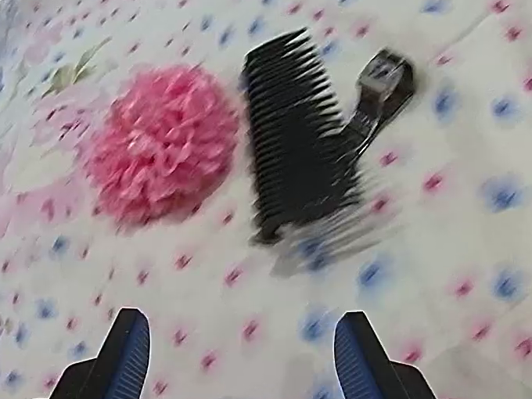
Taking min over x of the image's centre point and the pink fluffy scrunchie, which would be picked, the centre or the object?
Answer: the object
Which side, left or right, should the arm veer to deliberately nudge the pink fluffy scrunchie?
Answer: left
